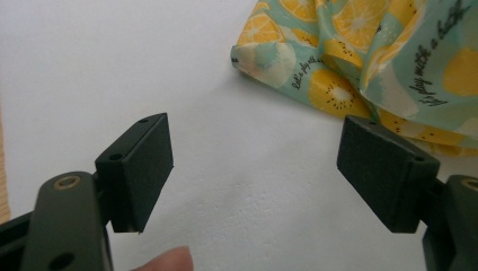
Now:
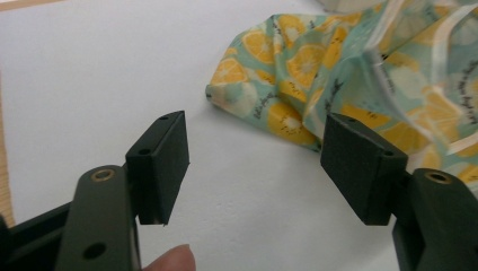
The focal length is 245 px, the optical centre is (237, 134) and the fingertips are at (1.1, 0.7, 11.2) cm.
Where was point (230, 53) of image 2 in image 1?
[260, 8]
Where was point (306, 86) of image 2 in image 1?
[359, 47]
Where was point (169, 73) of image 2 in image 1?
[187, 35]
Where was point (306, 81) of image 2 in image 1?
[358, 41]
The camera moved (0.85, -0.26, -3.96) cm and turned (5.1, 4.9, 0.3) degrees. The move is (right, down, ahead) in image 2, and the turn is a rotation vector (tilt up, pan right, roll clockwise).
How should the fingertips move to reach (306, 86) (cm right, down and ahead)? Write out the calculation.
In image 1: (359, 47)
Lens distortion: small
Corrected for the turn = (359, 47) rotated by (-5.1, -4.9, -0.3) degrees = (331, 73)
Parallax in x = 331 − 306 = 25 px
Pixels from centre = 331 − 237 = 94 px
Depth = (focal length × move right − pixels from centre × move ahead) ÷ parallax = (245 × 0.85 − 94 × (-3.96)) ÷ 25 = (208.25 − (-372.24)) ÷ 25 = 580.49 ÷ 25 = 23.2 cm
Right of the camera = (x − centre x) × depth ÷ focal length = (306 − 237) × 23.2 ÷ 245 = 6.5 cm
Down from the camera = (y − centre y) × depth ÷ focal length = (86 − 134) × 23.2 ÷ 245 = -4.5 cm
From the fingertips = (right, down, depth) − fingertips = (6.5, -4.5, 23.2) − (1.1, 0.7, 11.2) = (5.4, -5.2, 12.0) cm
Would the fingertips close on that exact spot? no
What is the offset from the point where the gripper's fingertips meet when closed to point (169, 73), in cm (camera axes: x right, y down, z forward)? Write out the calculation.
In image 1: (187, 35)
Lens distortion: small
Corrected for the turn = (187, 35) rotated by (-5.1, -4.9, -0.3) degrees = (166, 58)
Parallax in y = 58 − 73 = -15 px
Pixels from centre = 58 − 134 = -76 px
Depth = (focal length × move down − pixels from centre × move ahead) ÷ parallax = (245 × (-0.26) − (-76) × (-3.96)) ÷ (-15) = (-63.7 − 300.96) ÷ (-15) = -364.66 ÷ (-15) = 24.3 cm
Right of the camera = (x − centre x) × depth ÷ focal length = (169 − 237) × 24.3 ÷ 245 = -6.7 cm
Down from the camera = (y − centre y) × depth ÷ focal length = (73 − 134) × 24.3 ÷ 245 = -6.1 cm
From the fingertips = (right, down, depth) − fingertips = (-6.7, -6.1, 24.3) − (1.1, 0.7, 11.2) = (-7.8, -6.8, 13.1) cm
Would the fingertips close on that exact spot? no
